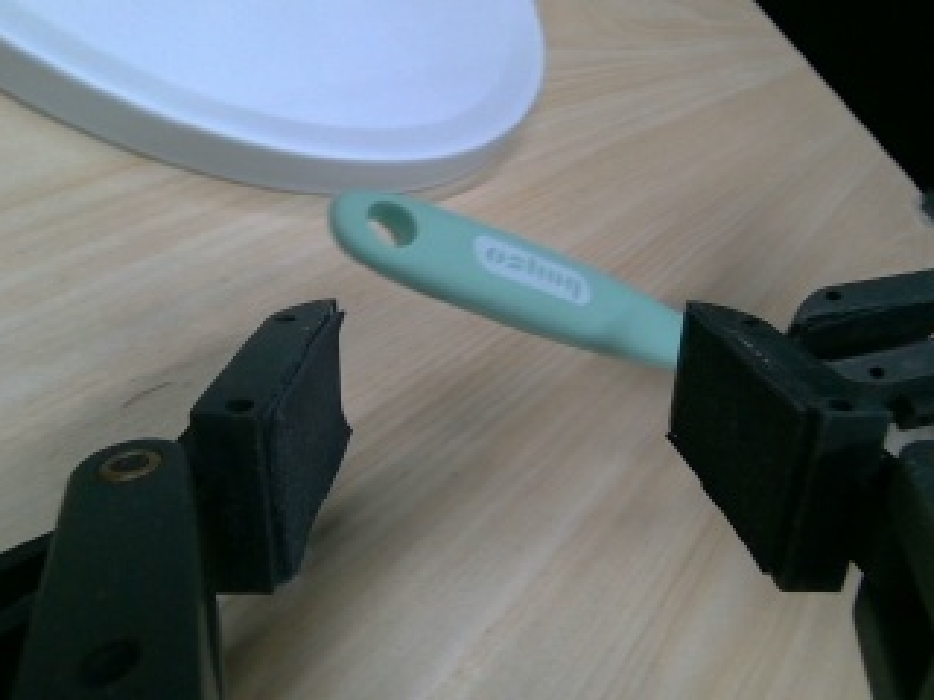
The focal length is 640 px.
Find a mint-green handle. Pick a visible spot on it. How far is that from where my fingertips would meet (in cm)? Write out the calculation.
Where the fingertips would meet: pixel (526, 361), depth ≈ 11.2 cm
Mint-green handle: pixel (468, 263), depth ≈ 9.9 cm
Forward = object depth - fingertip depth = 9.9 - 11.2 = -1.3 cm
Right of the fingertips ≈ -1.0 cm
Down from the fingertips ≈ -1.5 cm
Distance = √(forward² + right² + down²) = √((-1.3)² + (-1.0)² + (-1.5)²) = 2.2 cm
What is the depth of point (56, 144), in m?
0.126
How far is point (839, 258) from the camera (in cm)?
30.7
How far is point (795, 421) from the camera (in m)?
0.073
